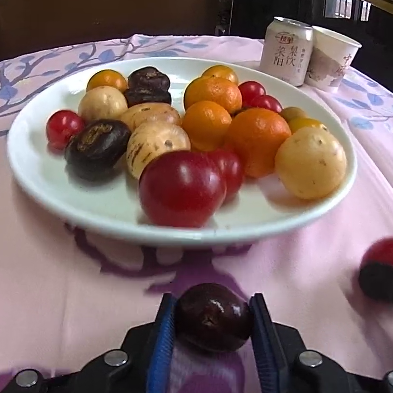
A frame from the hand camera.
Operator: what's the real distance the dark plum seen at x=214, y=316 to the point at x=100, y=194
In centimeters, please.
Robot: Around 10.6 centimeters
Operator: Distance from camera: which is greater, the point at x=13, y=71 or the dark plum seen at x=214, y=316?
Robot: The point at x=13, y=71
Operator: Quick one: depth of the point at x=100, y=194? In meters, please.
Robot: Around 0.172 meters
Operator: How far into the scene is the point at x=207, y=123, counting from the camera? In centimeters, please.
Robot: Around 19.3 centimeters
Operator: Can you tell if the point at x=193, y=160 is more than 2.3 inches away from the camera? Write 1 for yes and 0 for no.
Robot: 1
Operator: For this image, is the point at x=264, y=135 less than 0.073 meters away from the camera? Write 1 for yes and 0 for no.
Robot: 0
